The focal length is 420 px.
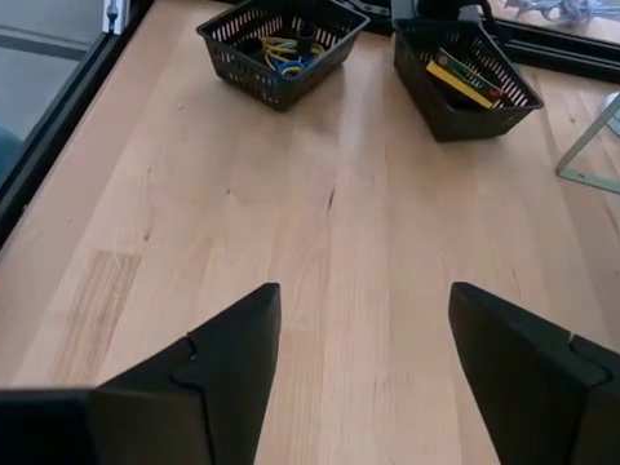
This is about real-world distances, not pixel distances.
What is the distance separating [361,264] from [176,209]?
15.5 centimetres

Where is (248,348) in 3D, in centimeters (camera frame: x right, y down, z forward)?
(-1.1, 2.1, 7.6)

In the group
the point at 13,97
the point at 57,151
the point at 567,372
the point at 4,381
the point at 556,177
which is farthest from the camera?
the point at 13,97

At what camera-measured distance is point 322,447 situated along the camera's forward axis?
25.9 cm

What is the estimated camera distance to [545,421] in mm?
66

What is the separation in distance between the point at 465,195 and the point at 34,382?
1.204 feet

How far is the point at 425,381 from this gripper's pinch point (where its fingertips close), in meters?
0.21

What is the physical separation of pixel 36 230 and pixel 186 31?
0.29 metres

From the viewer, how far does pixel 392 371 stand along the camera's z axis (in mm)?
291

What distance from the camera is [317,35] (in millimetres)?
490

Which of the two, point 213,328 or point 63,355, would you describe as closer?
point 213,328

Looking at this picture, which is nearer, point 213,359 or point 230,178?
point 213,359

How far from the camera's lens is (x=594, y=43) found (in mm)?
578

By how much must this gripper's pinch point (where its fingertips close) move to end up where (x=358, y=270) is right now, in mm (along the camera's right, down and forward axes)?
(23, 12, 226)

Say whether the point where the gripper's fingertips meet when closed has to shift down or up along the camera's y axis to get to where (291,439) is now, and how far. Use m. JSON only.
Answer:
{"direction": "down", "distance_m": 0.109}

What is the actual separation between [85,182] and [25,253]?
0.236 ft

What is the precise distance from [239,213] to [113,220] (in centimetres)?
9.6

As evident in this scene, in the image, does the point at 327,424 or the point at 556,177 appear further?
the point at 556,177

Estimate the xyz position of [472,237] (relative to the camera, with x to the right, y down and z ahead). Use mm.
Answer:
(146, 4, 370)

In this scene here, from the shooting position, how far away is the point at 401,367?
0.29 m

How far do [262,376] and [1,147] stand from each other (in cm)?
69.0

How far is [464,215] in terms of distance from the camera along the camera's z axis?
0.38 meters

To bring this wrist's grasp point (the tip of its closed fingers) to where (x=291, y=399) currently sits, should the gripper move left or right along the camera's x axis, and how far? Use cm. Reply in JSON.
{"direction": "left", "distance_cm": 2.8}

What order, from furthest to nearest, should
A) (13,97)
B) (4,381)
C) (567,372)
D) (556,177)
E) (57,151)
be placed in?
(13,97) → (556,177) → (57,151) → (4,381) → (567,372)

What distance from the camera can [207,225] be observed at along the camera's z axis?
1.115 ft

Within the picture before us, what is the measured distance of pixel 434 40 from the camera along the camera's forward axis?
487mm

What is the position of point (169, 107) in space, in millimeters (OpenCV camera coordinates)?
(-134, -119, 409)
